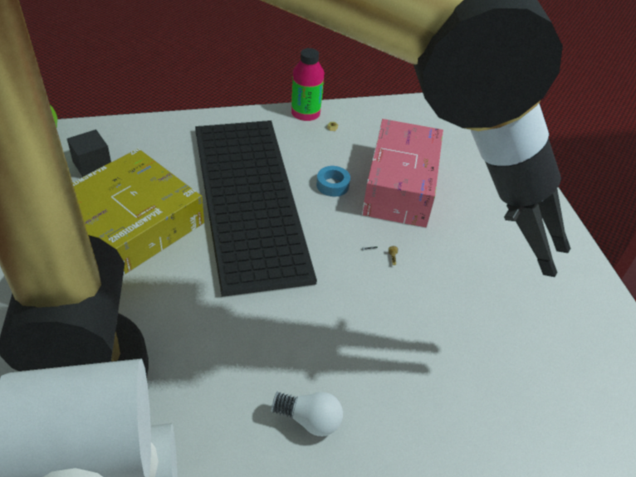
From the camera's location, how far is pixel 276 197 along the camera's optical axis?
39.45 inches

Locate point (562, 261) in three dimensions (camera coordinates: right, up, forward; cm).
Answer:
(35.8, -3.4, 97.1)

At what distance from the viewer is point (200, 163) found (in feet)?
3.472

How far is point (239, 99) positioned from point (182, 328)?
65.58 inches

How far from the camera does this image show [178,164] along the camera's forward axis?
3.471ft

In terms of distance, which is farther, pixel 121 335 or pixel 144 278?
pixel 144 278

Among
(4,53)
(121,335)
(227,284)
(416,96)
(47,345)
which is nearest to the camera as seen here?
(4,53)

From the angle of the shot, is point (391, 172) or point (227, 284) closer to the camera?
point (227, 284)

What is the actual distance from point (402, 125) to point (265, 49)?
5.606ft

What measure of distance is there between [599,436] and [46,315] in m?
0.630

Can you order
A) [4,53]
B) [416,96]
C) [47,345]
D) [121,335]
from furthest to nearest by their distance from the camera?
[416,96]
[121,335]
[47,345]
[4,53]

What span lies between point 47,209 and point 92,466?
0.275 m

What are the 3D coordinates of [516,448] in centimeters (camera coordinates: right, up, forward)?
(22.9, -24.2, 76.4)

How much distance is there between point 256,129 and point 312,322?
0.389 metres

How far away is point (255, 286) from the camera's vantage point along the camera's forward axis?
883 mm

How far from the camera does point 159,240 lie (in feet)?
2.999

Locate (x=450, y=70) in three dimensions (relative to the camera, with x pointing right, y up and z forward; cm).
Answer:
(10.1, 12.8, 50.5)

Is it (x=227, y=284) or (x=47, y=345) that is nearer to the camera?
(x=47, y=345)

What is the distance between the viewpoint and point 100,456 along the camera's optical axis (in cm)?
34.6

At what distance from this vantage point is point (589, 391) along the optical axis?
823mm

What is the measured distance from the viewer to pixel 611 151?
2.335 metres

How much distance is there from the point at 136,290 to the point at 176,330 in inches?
3.41

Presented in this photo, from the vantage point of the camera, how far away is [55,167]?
1.782ft
